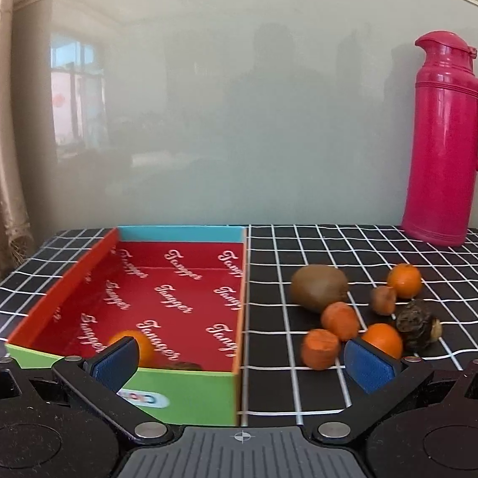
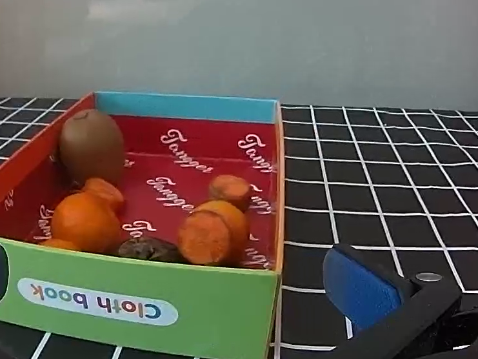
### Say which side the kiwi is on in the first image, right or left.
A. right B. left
A.

